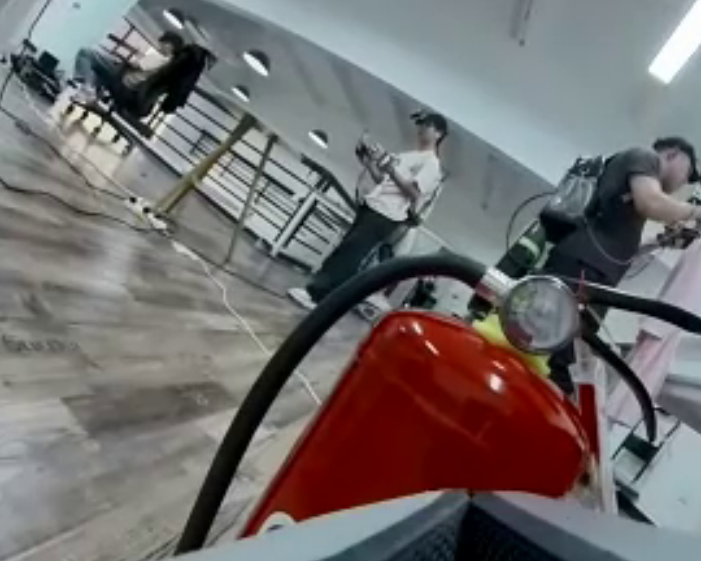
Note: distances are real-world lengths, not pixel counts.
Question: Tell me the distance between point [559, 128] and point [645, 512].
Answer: They're about 3.44 metres apart.

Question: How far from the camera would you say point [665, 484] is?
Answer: It's about 1.84 metres away.

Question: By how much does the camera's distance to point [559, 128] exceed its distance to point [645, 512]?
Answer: Just about 1.49 metres.

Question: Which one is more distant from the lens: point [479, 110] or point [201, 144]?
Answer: Point [201, 144].

